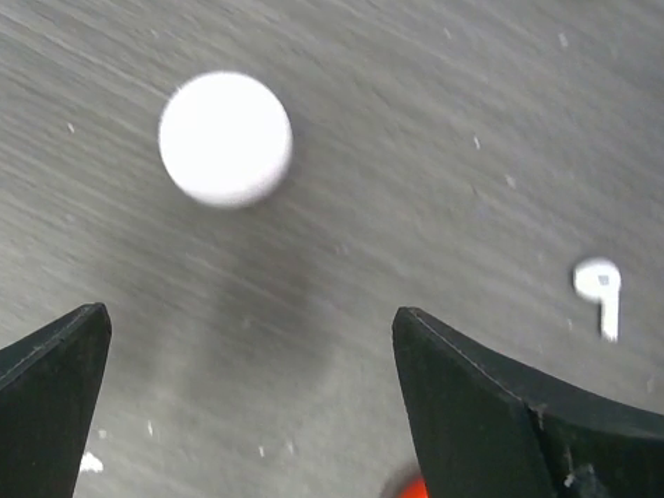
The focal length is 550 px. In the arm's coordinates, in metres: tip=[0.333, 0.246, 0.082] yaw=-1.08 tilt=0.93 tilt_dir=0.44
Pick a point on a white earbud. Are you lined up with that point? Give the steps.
White earbud: pixel (597, 277)
Going straight down, the gripper lands at: (238, 307)
Gap right in the image ≈ 0.147 m
Gap up in the image ≈ 0.012 m
Image right, in the arm's axes = (cos(yaw), sin(yaw)) = (cos(-1.08), sin(-1.08)) = (0.471, -0.882)
Image up, in the arm's axes = (-sin(yaw), cos(yaw)) = (0.882, 0.471)
Move = gap right * image right + gap up * image up = 0.147 * (0.471, -0.882) + 0.012 * (0.882, 0.471) = (0.080, -0.124) m
Target = tip + move = (0.333, 0.246) + (0.080, -0.124) = (0.413, 0.122) m
Length of the move = sqrt(0.080^2 + (-0.124)^2) = 0.148 m
Lined up (within 0.02 m)? 0.148 >= 0.02, so no
